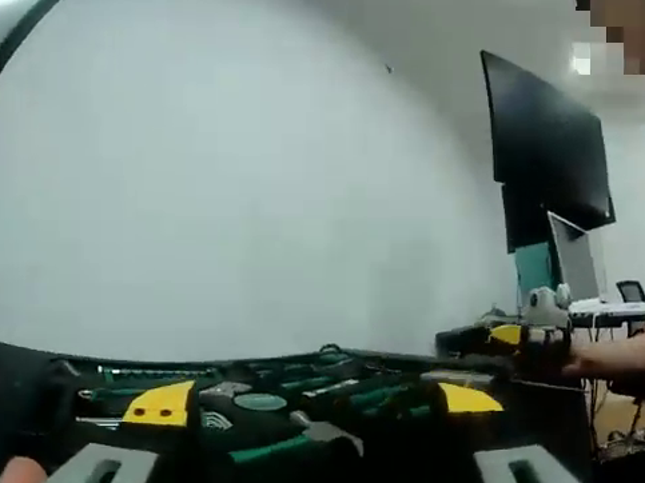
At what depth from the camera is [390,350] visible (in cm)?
104.3

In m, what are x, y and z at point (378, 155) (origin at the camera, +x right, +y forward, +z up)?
(0.247, 1.187, 0.379)

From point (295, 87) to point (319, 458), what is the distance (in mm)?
1072

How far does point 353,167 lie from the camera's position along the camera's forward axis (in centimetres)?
105.5

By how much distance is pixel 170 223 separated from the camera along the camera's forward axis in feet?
1.909

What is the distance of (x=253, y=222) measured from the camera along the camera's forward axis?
73.4cm

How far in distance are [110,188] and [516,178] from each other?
0.948 metres

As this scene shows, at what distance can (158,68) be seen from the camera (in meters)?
0.588

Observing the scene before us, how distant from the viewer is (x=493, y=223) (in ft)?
7.710

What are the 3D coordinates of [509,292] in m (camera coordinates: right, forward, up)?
(1.910, 2.384, -0.484)

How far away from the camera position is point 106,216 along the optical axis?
47.6 cm

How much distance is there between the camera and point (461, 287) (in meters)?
1.587

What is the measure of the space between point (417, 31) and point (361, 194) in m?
1.282

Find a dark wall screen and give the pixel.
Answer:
(545, 147)

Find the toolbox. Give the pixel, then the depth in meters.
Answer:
[277,408], 0.234 meters

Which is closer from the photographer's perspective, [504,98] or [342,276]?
[504,98]

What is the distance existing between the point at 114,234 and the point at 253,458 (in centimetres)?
55.6

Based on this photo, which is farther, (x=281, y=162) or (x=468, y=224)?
(x=468, y=224)

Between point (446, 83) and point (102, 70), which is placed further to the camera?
point (446, 83)
